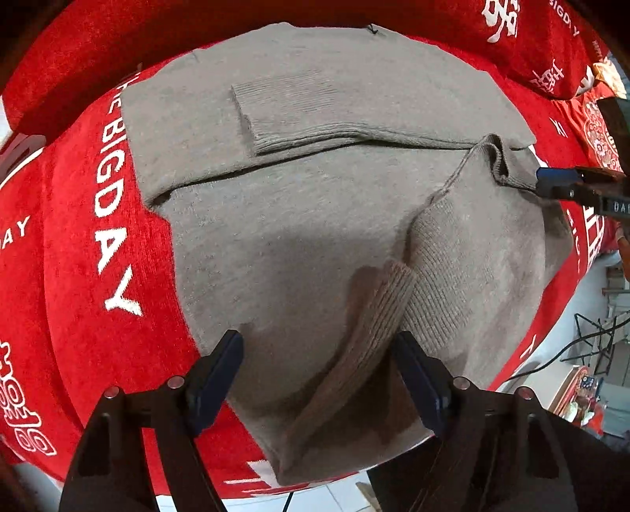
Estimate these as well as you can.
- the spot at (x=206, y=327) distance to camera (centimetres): 12.6
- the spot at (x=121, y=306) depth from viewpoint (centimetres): 12.6
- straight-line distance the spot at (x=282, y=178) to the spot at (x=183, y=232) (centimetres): 6.9
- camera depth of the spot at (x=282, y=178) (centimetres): 14.5
